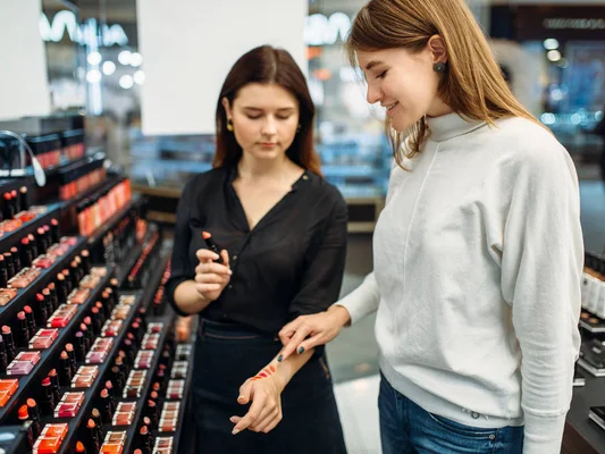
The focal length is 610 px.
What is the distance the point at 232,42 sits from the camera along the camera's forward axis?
2.63 metres

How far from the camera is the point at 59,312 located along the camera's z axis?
168 cm

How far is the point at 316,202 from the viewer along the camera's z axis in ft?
5.45

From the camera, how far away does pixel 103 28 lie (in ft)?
22.0

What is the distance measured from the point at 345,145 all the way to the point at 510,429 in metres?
5.97

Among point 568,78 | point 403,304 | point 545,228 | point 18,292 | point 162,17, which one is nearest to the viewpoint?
point 545,228

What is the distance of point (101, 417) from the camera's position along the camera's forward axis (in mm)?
1596

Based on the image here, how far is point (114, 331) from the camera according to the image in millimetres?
1927

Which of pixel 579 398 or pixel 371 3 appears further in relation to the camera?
pixel 579 398

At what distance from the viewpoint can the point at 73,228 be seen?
2.27m

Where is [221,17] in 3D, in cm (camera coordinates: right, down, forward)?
(-34, -90, 260)

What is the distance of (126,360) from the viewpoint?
1.93 metres

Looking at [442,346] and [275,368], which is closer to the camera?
[442,346]

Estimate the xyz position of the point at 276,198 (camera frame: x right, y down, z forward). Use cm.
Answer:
(-7, -8, 170)

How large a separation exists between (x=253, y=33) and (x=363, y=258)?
3643 millimetres

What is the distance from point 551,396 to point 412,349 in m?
0.25

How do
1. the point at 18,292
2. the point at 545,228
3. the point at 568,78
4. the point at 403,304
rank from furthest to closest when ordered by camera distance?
the point at 568,78 > the point at 18,292 > the point at 403,304 > the point at 545,228

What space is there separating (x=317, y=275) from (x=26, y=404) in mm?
738

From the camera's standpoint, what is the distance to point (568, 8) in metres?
7.59

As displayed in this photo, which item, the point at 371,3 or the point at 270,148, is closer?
the point at 371,3

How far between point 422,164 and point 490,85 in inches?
8.3

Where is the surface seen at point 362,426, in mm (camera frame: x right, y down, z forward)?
(310, 1025, 3132)

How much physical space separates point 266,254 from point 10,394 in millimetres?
675
